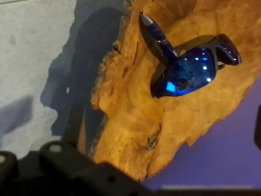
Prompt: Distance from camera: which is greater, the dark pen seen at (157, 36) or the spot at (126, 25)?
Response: dark pen seen at (157, 36)

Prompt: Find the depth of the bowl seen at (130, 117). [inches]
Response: 12.5

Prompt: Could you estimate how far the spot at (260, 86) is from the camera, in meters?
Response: 0.565

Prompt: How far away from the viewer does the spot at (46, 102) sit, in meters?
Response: 0.271

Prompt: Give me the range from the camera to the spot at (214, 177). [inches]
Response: 15.1

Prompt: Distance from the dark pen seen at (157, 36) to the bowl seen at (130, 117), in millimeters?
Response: 85

